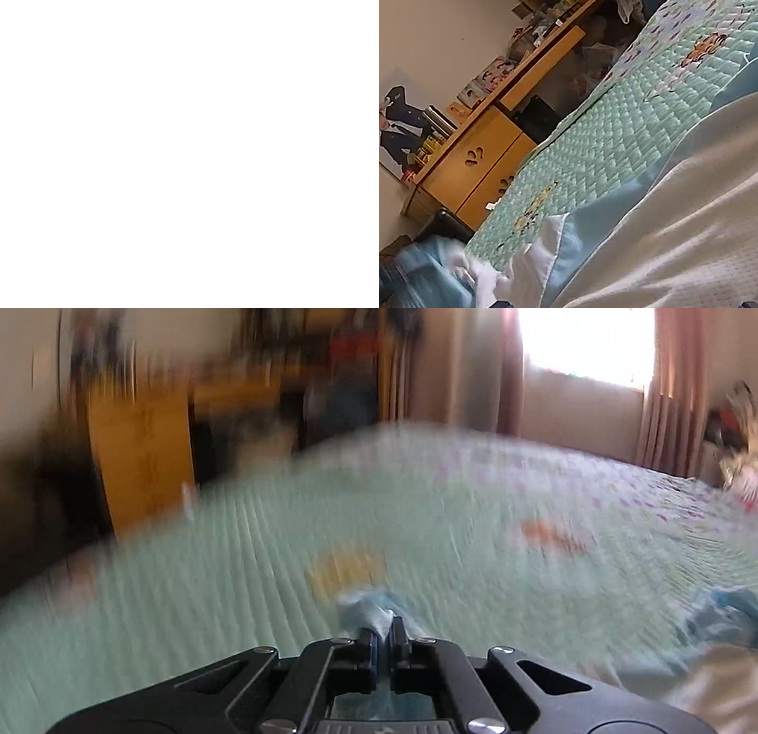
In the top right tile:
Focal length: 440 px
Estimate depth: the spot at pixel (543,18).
8.0 feet
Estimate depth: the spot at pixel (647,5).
7.0 feet
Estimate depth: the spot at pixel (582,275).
0.9 feet
